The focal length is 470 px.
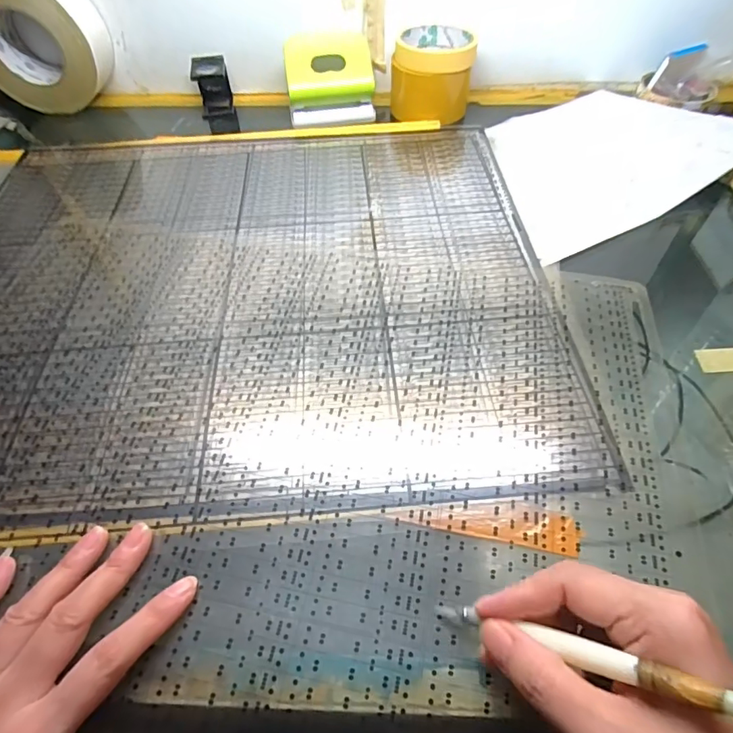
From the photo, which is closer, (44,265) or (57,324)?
(57,324)

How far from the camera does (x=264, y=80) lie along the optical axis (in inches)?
24.60

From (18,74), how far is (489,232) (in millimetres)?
592

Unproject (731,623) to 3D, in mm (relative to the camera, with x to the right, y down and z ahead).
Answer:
(297, 209, 385)

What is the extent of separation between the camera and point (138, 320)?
1.179 feet

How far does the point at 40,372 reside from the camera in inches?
13.02

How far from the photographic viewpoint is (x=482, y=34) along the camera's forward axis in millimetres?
586

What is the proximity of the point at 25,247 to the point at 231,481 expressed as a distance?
0.324 meters

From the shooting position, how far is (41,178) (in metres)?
0.499

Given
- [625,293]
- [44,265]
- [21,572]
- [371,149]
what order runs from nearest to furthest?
[21,572]
[625,293]
[44,265]
[371,149]

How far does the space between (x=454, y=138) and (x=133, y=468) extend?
465 mm

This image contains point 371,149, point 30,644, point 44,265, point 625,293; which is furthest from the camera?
point 371,149

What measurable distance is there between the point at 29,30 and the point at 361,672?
0.776 meters

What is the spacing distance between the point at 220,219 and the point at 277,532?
0.303 meters

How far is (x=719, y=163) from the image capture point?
45.7 centimetres

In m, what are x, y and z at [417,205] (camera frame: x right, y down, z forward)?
(0.048, -0.153, 0.448)

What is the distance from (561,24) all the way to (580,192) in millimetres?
273

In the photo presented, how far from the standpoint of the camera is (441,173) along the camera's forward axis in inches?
19.02

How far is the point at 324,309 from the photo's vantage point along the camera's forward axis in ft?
1.191

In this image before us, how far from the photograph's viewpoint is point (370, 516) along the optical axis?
0.262 m

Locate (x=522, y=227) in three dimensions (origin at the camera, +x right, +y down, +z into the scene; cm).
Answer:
(14.0, -12.5, 42.5)

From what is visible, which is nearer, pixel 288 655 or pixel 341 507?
pixel 288 655
